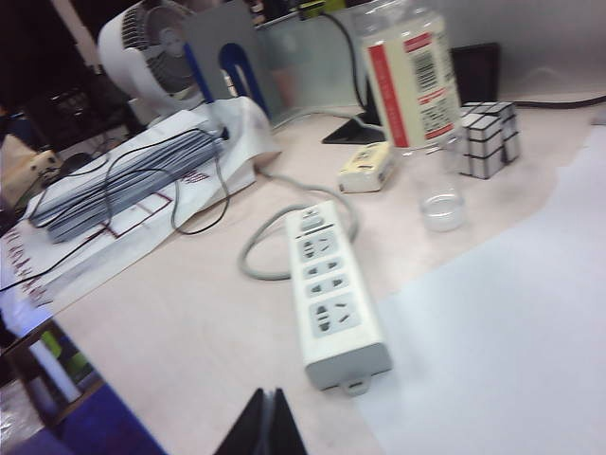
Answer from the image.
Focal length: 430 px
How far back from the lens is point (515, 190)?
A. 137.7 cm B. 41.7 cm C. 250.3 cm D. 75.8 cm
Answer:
B
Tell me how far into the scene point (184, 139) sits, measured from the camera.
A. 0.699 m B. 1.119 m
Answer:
A
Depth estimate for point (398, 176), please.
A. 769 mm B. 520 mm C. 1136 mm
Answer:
B
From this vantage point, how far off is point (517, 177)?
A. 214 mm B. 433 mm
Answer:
B
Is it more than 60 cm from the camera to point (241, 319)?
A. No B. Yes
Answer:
A
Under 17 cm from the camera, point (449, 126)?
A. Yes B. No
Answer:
B
